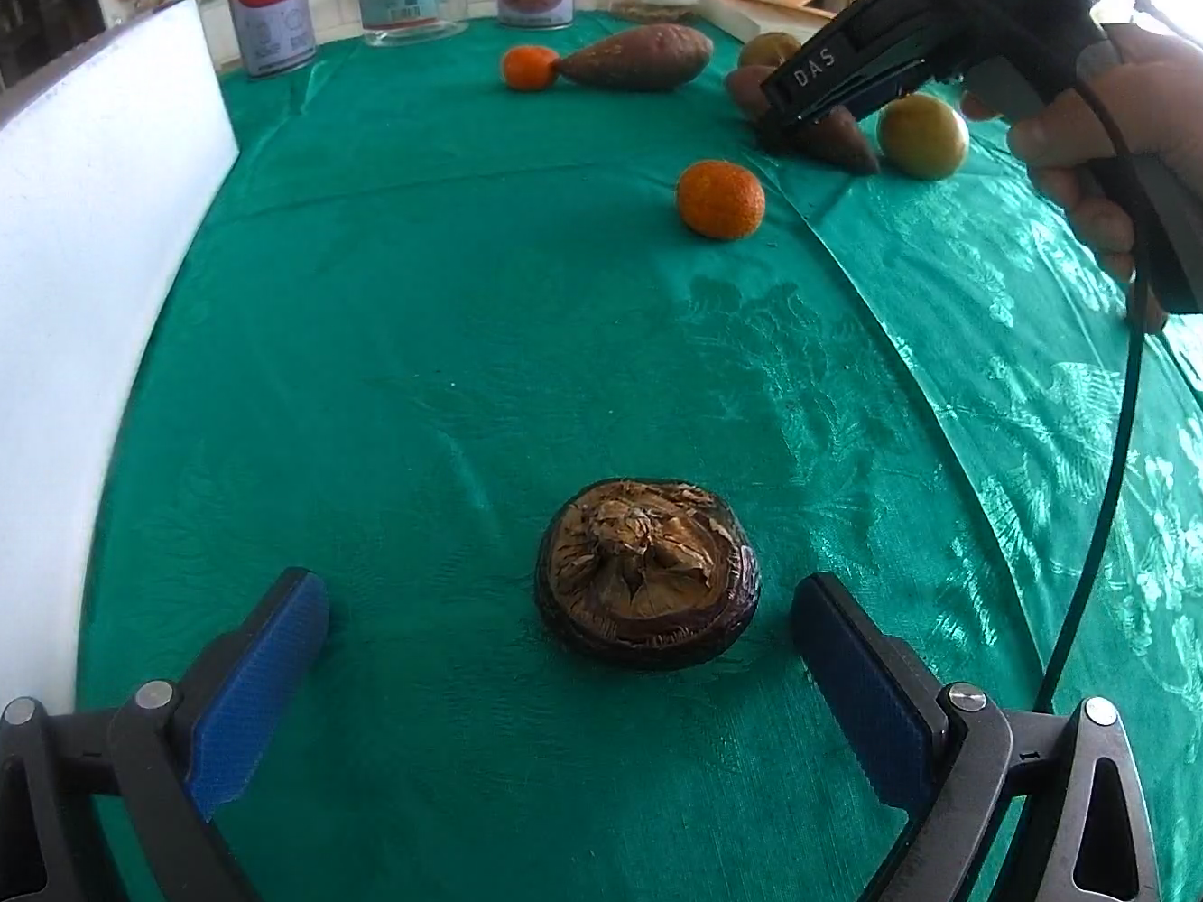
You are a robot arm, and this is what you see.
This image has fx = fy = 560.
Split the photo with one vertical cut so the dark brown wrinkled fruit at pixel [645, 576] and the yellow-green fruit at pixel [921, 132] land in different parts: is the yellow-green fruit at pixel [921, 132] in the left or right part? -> Right.
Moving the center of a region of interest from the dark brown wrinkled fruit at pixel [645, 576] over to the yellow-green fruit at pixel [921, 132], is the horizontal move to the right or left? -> Right.
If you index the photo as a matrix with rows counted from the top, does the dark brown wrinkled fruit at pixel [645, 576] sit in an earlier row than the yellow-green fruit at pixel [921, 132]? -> No.
